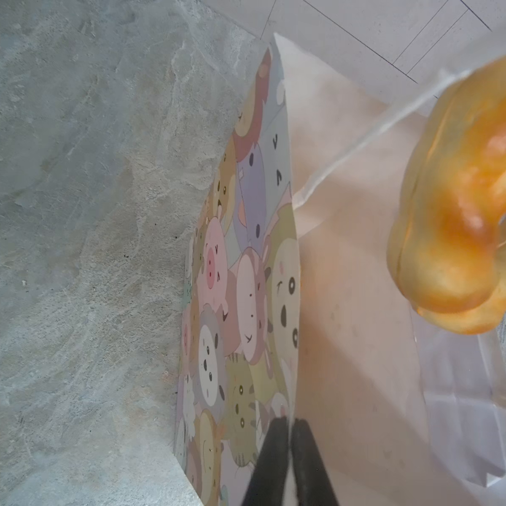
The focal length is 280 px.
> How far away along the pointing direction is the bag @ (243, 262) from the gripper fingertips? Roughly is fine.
6 cm
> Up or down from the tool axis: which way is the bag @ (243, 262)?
up
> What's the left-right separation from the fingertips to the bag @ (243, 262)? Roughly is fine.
2 cm left
